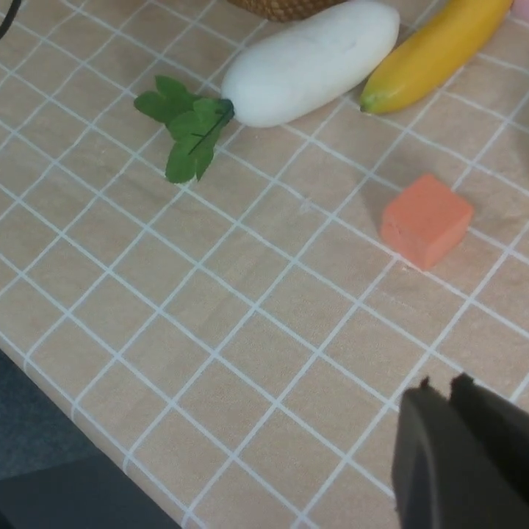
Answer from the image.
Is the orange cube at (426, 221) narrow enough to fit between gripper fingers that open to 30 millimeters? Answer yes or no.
No

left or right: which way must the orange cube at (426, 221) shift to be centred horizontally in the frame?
Left

